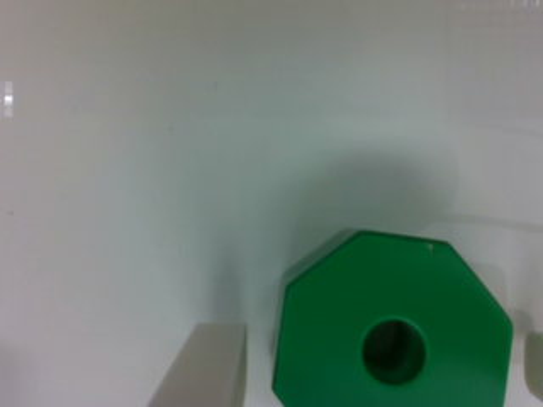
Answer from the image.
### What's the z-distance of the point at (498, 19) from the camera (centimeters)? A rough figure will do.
Looks like 17 cm.

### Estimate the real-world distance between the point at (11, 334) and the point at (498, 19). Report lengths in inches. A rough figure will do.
That's roughly 7 in.

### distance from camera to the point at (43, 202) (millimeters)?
I'd estimate 163 mm.

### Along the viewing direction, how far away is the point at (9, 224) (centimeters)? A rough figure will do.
Around 16 cm.

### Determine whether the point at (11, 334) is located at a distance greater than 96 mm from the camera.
Yes.

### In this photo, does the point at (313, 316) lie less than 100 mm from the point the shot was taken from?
No.

